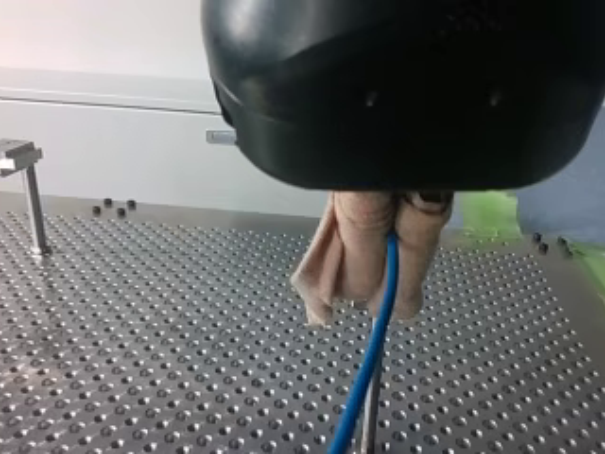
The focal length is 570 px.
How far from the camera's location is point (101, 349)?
17.55 inches

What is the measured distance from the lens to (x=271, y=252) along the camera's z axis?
61.7 cm

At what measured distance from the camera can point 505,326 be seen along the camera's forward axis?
0.484 m

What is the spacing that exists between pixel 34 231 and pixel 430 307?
395 mm

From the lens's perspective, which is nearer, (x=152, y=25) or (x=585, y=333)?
(x=585, y=333)

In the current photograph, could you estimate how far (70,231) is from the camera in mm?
653

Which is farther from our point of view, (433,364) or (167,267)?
(167,267)

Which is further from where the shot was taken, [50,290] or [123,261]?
[123,261]

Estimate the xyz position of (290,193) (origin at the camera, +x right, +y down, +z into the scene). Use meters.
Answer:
(-0.025, -0.069, 1.200)

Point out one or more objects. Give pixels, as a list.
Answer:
- cable (373,341)

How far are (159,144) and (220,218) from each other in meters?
0.555

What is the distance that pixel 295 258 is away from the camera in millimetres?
605

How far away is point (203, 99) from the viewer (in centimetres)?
120.5

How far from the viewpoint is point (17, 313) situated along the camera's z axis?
493 millimetres

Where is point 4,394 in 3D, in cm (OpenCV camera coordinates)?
(-19.7, 11.1, 39.6)

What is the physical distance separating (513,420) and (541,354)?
3.68 inches

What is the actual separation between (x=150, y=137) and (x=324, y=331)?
2.762 feet

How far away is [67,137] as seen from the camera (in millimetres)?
1227
